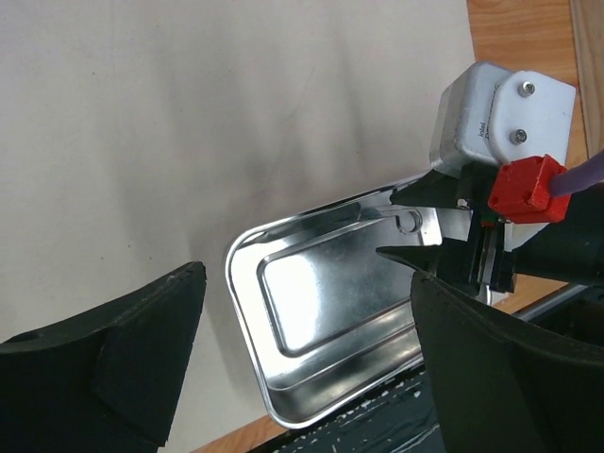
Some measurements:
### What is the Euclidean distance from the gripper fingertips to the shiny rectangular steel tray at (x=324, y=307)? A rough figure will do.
Around 19 cm

